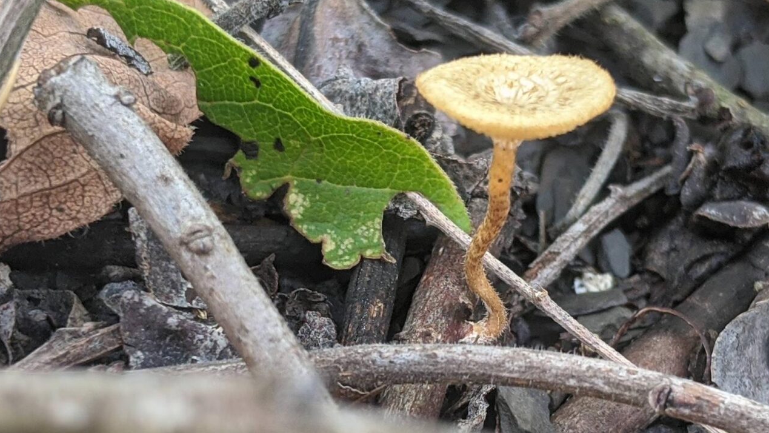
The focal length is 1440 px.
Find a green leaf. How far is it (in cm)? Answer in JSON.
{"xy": [285, 131], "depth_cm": 15.3}
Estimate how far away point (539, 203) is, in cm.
17.4
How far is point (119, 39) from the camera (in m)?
0.157
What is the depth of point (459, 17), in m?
0.183
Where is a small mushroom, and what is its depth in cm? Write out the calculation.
Position in the image: (511, 121)
Edge pixels: (471, 339), (530, 56)
Span in the image = sqrt((530 - 471)^2 + (339 - 56)^2) = 289 px
Real span: about 2.9 cm
Distance = focal length * real span / span in the image = 1440 * 2.9 / 289 = 14.4 cm
